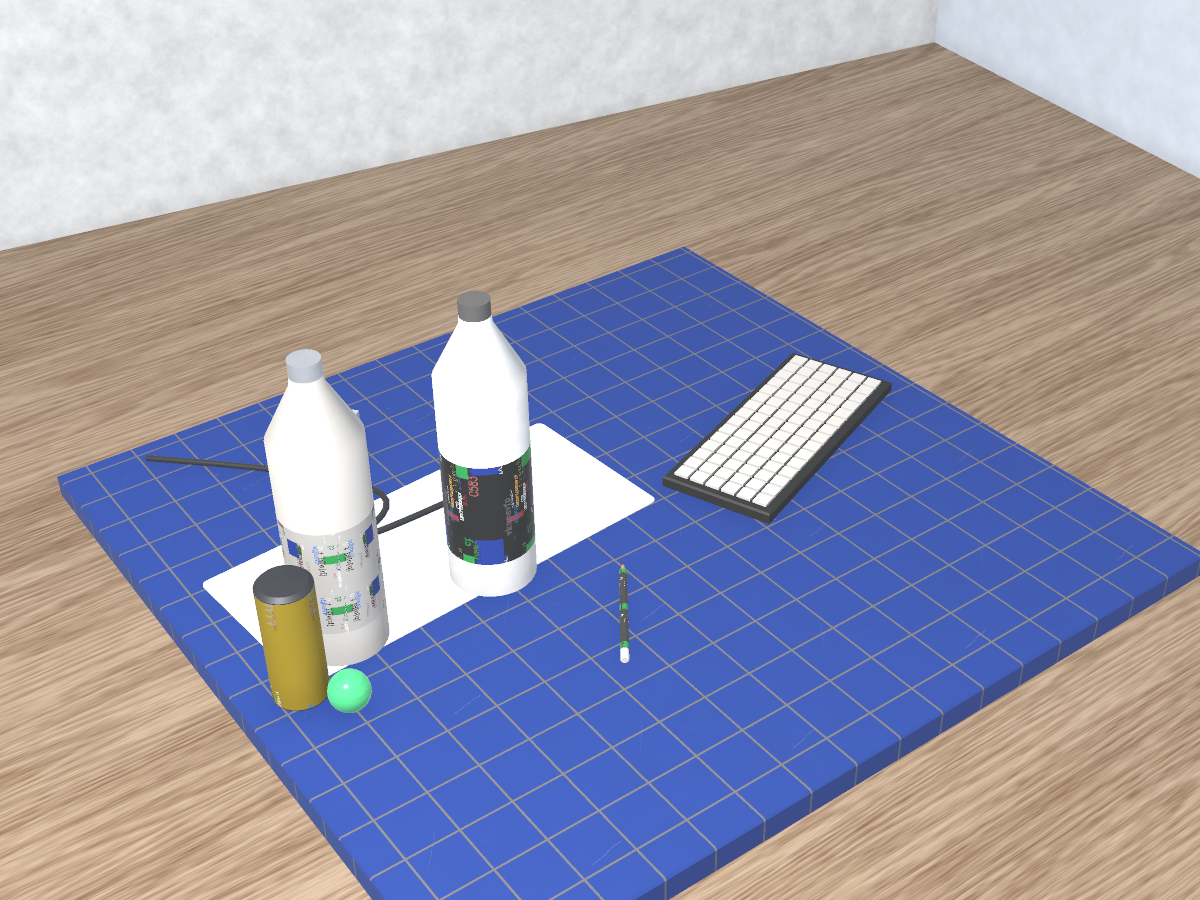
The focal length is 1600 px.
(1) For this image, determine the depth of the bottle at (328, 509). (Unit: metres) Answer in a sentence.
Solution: As far as I can tell, the bottle at (328, 509) is 1.40 m from the camera.
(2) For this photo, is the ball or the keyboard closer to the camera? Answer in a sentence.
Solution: Out of the ball and the keyboard, closest to the camera is the ball.
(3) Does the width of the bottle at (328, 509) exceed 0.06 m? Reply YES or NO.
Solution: YES
